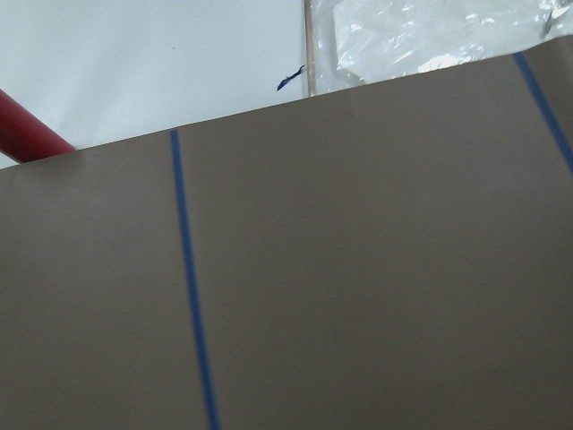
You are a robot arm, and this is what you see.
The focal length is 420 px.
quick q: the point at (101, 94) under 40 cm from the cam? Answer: No
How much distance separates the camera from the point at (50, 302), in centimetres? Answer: 41.7 cm
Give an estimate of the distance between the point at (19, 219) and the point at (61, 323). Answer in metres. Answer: 0.132 m
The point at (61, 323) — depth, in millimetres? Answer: 408 mm
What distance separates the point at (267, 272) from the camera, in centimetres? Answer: 40.3 cm
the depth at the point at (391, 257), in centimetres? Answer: 39.6 cm
